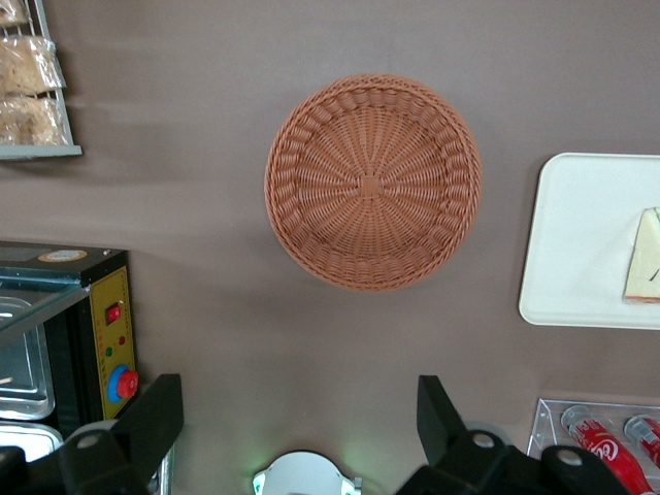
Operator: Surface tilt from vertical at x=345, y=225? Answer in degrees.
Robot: 90°
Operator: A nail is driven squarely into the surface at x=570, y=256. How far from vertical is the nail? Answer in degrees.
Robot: 0°
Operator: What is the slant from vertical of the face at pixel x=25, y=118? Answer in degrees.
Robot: 85°
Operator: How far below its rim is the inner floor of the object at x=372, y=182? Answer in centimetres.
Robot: 4.5 centimetres
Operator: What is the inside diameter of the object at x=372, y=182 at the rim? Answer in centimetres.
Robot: 27.5 centimetres
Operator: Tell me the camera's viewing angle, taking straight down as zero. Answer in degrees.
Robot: 15°
